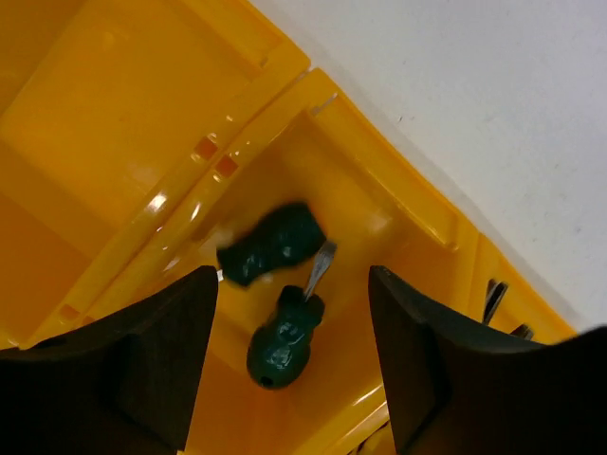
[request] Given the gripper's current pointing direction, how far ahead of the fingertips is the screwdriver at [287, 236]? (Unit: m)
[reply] 0.043 metres or so.
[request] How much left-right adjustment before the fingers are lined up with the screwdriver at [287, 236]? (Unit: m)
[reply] From here, 0.004 metres to the left.
